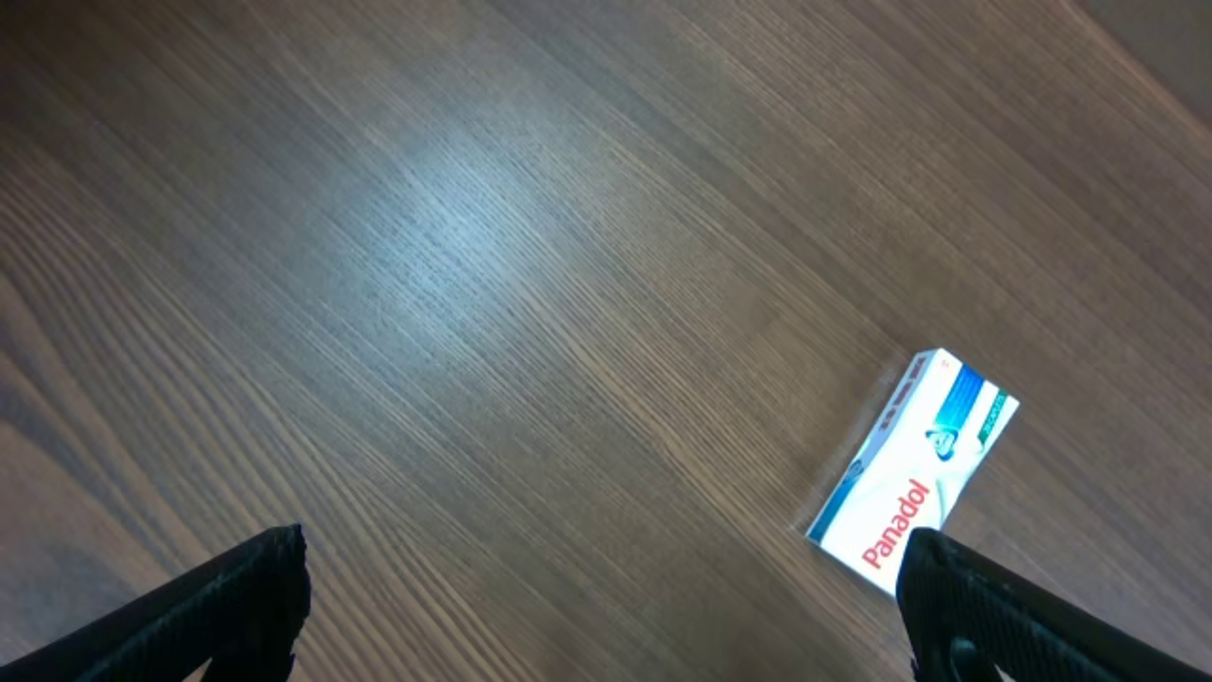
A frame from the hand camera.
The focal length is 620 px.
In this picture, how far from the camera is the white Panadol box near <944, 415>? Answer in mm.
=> I'd say 309 mm.
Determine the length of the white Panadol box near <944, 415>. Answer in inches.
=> It's 4.6 in long.
